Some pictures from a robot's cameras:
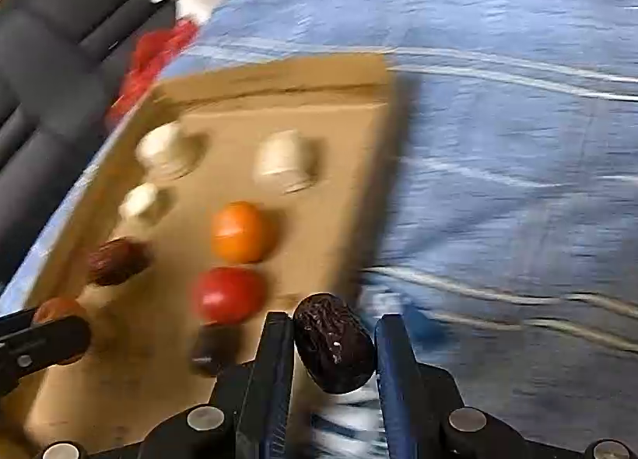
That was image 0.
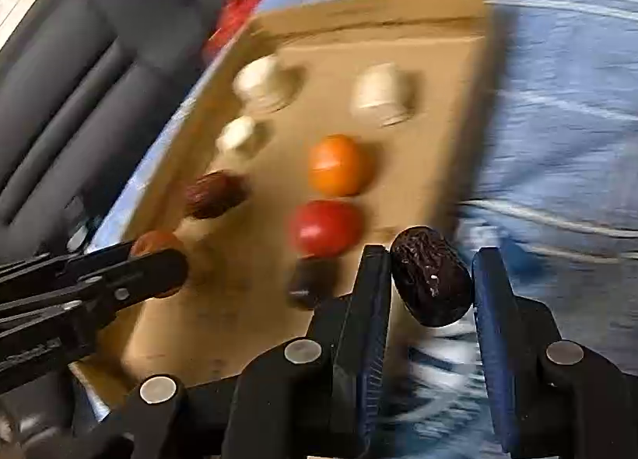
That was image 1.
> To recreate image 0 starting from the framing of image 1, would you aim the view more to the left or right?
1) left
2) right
2
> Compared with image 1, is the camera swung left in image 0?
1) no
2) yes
1
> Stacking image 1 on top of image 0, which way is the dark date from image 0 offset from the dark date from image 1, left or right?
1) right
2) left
2
